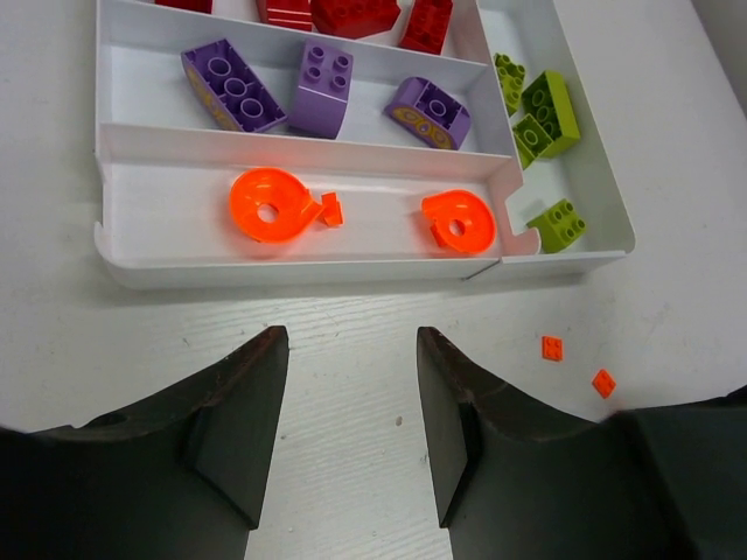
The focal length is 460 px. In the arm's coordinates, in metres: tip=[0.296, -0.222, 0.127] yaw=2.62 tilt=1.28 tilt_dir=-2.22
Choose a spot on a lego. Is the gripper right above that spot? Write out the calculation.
Lego: pixel (322, 90)
Spot straight below the gripper: (285, 387)
Gap right in the picture: about 0.001 m
Gap up in the picture: about 0.169 m
Picture right, in the arm's axes = (cos(yaw), sin(yaw)) = (cos(2.62), sin(2.62)) = (-0.867, 0.498)
Picture up, in the arm's axes = (-sin(yaw), cos(yaw)) = (-0.498, -0.867)
Move = gap right * picture right + gap up * picture up = 0.001 * (-0.867, 0.498) + 0.169 * (-0.498, -0.867) = (-0.085, -0.146) m
Target = tip + move = (0.296, -0.222) + (-0.085, -0.146) = (0.211, -0.368) m
Length of the move = sqrt((-0.085)^2 + (-0.146)^2) = 0.169 m
Lined up (within 0.02 m)? 0.169 >= 0.02, so no
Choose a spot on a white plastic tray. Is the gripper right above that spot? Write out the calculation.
White plastic tray: pixel (167, 233)
Spot straight below the gripper: (285, 387)
Gap right in the picture: about -0.073 m
Gap up in the picture: about 0.080 m
Picture right, in the arm's axes = (cos(yaw), sin(yaw)) = (cos(2.62), sin(2.62)) = (-0.867, 0.498)
Picture up, in the arm's axes = (-sin(yaw), cos(yaw)) = (-0.498, -0.867)
Move = gap right * picture right + gap up * picture up = -0.073 * (-0.867, 0.498) + 0.080 * (-0.498, -0.867) = (0.023, -0.106) m
Target = tip + move = (0.296, -0.222) + (0.023, -0.106) = (0.319, -0.328) m
Length of the move = sqrt(0.023^2 + (-0.106)^2) = 0.108 m
Lined up (within 0.02 m)? 0.108 >= 0.02, so no
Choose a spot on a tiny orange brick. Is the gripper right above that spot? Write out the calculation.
Tiny orange brick: pixel (602, 382)
Spot straight below the gripper: (285, 387)
Gap right in the picture: about 0.240 m
Gap up in the picture: about 0.016 m
Picture right, in the arm's axes = (cos(yaw), sin(yaw)) = (cos(2.62), sin(2.62)) = (-0.867, 0.498)
Picture up, in the arm's axes = (-sin(yaw), cos(yaw)) = (-0.498, -0.867)
Move = gap right * picture right + gap up * picture up = 0.240 * (-0.867, 0.498) + 0.016 * (-0.498, -0.867) = (-0.216, 0.106) m
Target = tip + move = (0.296, -0.222) + (-0.216, 0.106) = (0.080, -0.116) m
Length of the move = sqrt((-0.216)^2 + 0.106^2) = 0.241 m
Lined up (within 0.02 m)? 0.241 >= 0.02, so no
